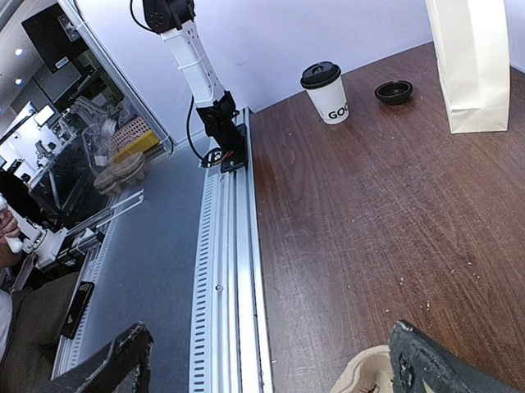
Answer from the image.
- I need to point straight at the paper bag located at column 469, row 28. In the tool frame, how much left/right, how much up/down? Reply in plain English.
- The gripper should go 11.2 inches right and 7.6 inches up.
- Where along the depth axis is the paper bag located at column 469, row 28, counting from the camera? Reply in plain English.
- Close to 10.6 inches.
